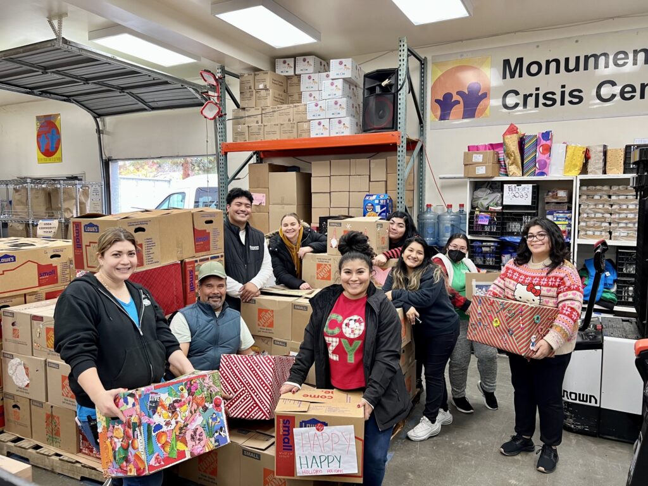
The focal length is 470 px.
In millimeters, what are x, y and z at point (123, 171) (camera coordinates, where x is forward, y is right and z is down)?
(7953, -3411, -1219)

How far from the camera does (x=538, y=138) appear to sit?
185 inches

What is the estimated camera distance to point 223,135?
5.98 metres

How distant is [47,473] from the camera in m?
2.72

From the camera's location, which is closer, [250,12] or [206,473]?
[206,473]

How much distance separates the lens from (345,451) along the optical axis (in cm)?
194

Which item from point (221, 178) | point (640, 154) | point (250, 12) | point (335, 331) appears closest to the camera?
point (335, 331)

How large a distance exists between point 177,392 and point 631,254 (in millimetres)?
4306

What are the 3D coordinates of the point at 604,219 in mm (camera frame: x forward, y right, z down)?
(4516, 2705, -223)

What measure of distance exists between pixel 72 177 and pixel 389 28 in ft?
20.5

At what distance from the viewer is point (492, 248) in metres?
5.04

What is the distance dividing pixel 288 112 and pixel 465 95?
81.7 inches

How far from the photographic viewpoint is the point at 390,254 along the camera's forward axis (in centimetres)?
351

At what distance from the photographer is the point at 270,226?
581 cm

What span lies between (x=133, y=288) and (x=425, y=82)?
466 centimetres

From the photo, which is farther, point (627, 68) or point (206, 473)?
point (627, 68)

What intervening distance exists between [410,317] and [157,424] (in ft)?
5.38

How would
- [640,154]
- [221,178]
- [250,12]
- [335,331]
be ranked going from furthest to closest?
[221,178]
[250,12]
[640,154]
[335,331]

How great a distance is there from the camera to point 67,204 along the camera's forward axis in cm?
707

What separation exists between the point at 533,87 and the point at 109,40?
4.62m

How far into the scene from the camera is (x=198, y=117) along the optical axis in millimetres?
7027

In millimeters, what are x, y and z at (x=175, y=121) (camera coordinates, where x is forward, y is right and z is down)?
(7250, -2297, -1875)

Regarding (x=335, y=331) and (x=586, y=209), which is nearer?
(x=335, y=331)
